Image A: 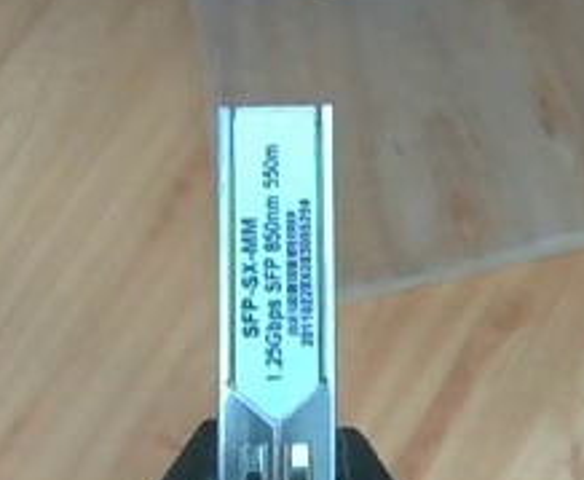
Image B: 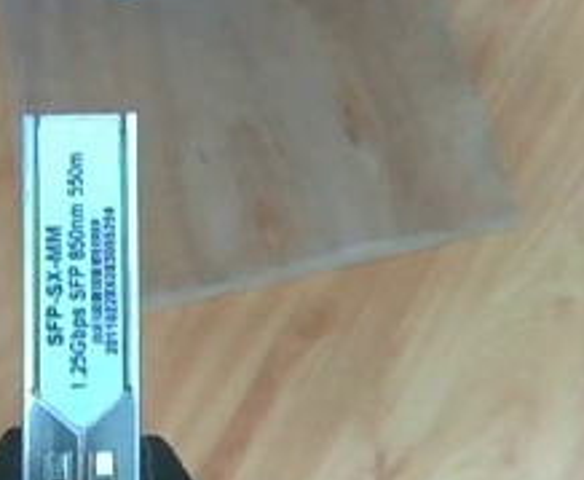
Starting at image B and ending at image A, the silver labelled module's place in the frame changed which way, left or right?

right

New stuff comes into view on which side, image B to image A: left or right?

left

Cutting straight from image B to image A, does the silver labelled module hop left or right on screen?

right

